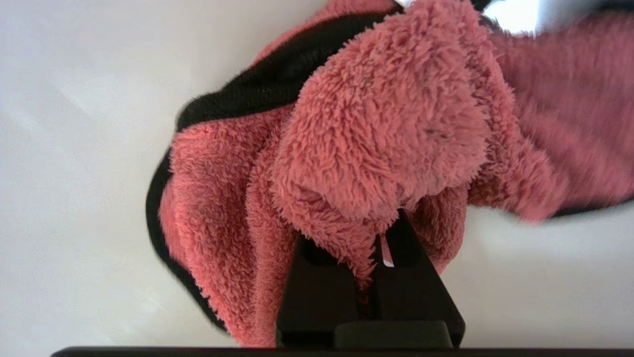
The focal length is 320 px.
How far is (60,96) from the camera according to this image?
0.512 ft

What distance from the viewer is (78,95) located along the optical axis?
0.15 m

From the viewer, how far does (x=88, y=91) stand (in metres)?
0.15

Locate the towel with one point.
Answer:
(381,124)

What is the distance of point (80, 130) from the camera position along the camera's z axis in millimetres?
161

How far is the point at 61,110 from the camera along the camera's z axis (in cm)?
15.9
